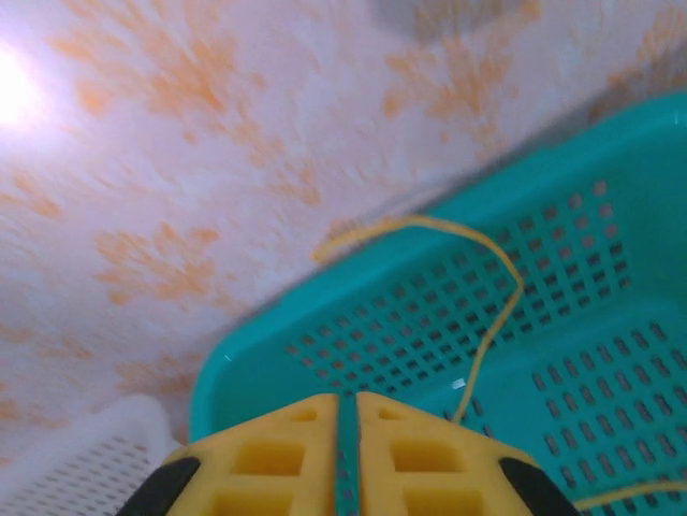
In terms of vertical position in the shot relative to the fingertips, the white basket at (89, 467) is further down.
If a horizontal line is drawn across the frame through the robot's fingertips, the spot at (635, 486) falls below it.
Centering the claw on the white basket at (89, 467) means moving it 16 cm to the left and 16 cm down.
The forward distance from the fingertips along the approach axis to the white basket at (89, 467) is 11 cm.
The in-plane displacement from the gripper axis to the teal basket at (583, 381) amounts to 12 cm to the right and 8 cm down.
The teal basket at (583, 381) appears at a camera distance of 21 cm.
